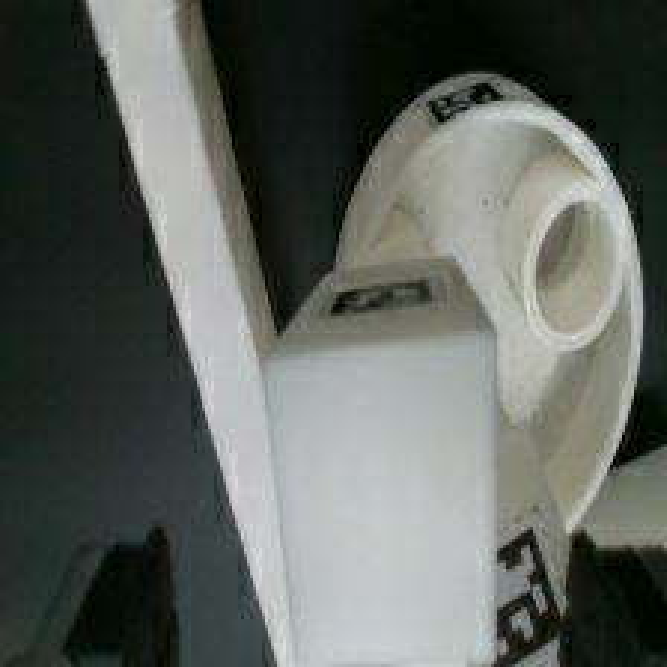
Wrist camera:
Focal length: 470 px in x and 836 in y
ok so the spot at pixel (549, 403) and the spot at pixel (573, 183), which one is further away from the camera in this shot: The spot at pixel (549, 403).
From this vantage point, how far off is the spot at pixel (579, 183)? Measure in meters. ~0.139 meters.
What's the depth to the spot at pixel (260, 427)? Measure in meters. ~0.157 meters.
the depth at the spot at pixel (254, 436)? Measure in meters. ~0.158 meters.
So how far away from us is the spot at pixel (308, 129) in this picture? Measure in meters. ~0.163 meters.
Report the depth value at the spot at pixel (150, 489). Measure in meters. ~0.198 meters.
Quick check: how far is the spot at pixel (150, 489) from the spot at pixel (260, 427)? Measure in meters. ~0.069 meters.
